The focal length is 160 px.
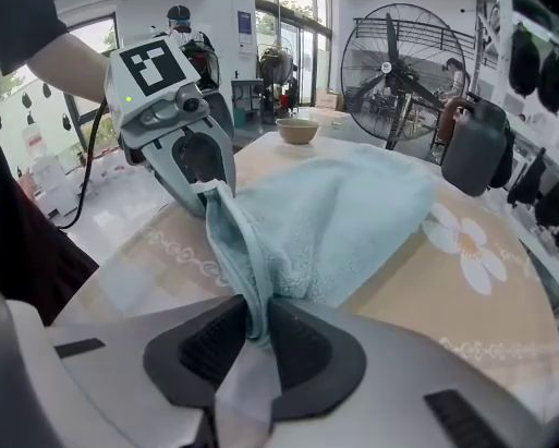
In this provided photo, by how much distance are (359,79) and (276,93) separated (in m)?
2.874

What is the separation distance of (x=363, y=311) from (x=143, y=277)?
202mm

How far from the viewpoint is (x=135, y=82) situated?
0.081 meters

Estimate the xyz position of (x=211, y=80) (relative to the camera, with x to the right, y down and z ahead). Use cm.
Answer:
(-47.7, -107.4, 90.6)

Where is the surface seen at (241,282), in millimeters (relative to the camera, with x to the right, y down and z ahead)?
(-26, 42, 111)

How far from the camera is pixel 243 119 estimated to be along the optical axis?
2502mm

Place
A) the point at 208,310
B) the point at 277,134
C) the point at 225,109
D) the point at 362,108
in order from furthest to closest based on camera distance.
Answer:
1. the point at 225,109
2. the point at 362,108
3. the point at 277,134
4. the point at 208,310

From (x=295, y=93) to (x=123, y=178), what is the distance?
4.028m

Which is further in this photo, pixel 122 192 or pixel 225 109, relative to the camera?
pixel 122 192

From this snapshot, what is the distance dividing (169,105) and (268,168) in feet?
0.644

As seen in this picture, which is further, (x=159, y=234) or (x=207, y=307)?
(x=159, y=234)

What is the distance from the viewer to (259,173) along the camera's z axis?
0.276m

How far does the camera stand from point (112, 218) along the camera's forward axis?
3.898 ft

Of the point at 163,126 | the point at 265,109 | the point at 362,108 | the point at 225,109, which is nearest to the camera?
the point at 163,126

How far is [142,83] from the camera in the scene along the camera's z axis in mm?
86

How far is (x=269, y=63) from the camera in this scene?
7.710ft

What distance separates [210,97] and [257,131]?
139.5 cm

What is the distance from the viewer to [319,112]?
140.03 inches

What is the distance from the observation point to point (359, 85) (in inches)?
31.53

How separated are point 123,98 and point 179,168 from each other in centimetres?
8.5

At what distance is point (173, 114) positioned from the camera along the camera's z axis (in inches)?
5.04

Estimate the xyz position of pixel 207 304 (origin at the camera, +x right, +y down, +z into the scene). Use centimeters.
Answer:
(-4.3, 5.0, 8.9)
